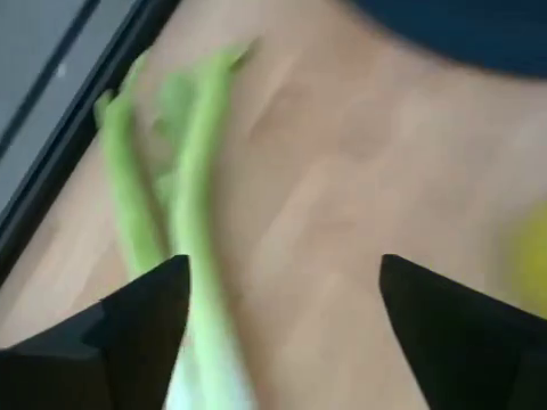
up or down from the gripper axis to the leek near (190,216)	Down.
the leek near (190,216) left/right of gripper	Left.
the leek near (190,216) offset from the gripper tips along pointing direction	104 mm.
